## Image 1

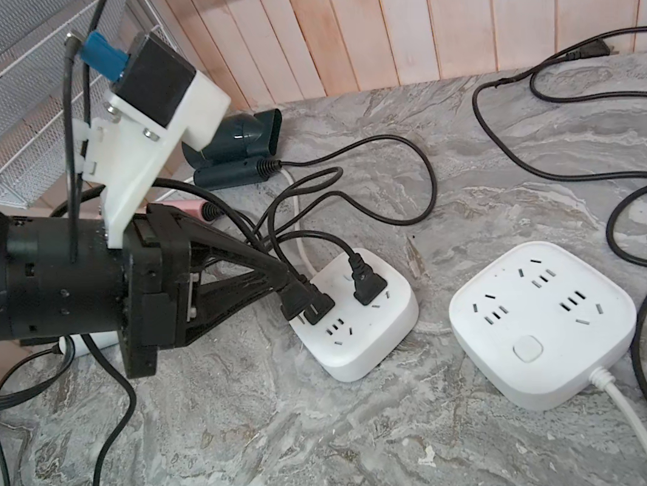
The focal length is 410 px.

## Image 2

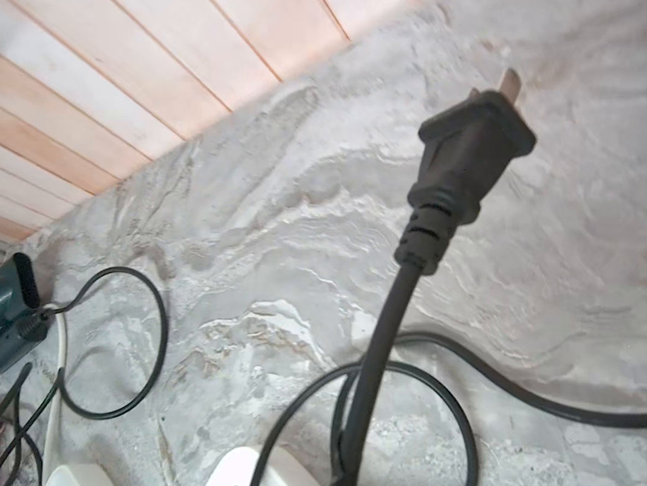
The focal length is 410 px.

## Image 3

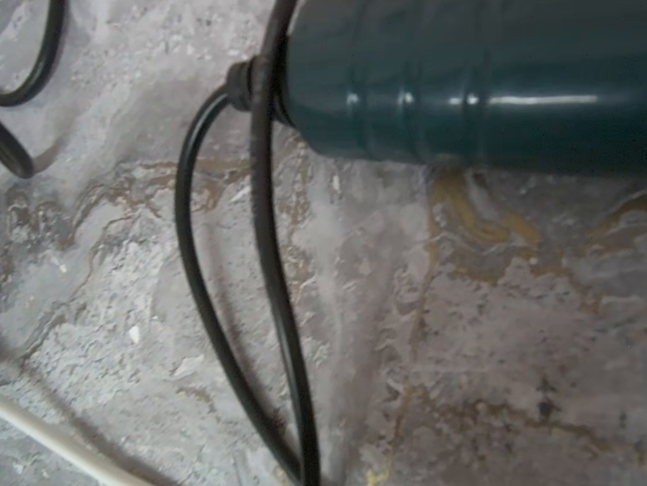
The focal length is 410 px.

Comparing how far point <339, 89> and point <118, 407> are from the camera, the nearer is point <339, 89>.
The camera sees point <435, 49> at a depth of 0.078m.
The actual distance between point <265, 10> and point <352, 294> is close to 0.086m.
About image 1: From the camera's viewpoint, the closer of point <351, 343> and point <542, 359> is point <542, 359>.
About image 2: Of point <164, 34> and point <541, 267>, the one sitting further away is point <164, 34>.
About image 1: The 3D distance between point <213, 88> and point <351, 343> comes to 0.199m.
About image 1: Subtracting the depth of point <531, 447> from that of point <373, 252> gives 0.174m.
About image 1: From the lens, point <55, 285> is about 0.193m away.
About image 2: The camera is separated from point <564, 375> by 0.164m.
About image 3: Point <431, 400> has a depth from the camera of 0.103m.
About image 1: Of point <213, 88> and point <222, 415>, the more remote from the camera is point <222, 415>.
